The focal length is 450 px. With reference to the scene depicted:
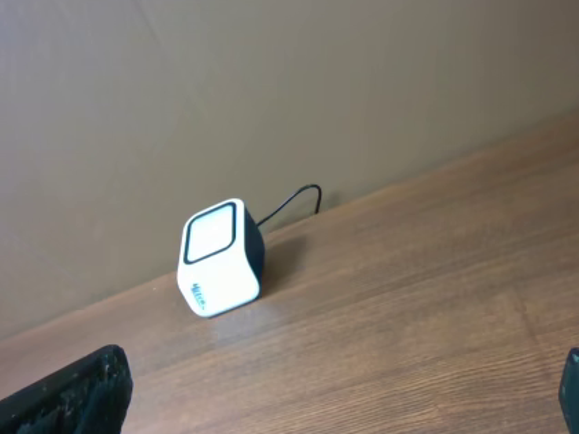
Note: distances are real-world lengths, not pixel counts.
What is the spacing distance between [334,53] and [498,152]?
0.248 m

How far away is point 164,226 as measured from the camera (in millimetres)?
716

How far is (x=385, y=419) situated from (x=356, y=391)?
3.8 centimetres

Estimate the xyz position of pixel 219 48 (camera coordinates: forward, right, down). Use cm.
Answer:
(58.5, -8.8, -21.7)

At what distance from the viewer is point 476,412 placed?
0.892 feet

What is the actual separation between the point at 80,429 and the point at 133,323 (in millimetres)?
589

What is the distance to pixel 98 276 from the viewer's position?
0.771 m

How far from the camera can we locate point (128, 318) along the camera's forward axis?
660 mm

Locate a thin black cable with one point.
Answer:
(287,200)

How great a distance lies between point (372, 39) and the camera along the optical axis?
1.808ft

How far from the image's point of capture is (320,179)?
64.8 centimetres

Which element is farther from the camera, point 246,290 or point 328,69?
point 328,69

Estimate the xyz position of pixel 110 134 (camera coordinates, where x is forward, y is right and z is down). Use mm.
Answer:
(659, -247, -117)

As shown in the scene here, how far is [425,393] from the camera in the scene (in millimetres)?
304

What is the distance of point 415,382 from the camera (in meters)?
0.317

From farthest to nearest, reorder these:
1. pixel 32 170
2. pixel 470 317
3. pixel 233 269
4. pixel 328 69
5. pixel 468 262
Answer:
pixel 32 170
pixel 328 69
pixel 233 269
pixel 468 262
pixel 470 317

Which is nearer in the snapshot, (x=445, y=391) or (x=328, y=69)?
(x=445, y=391)

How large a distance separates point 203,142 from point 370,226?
0.268 meters
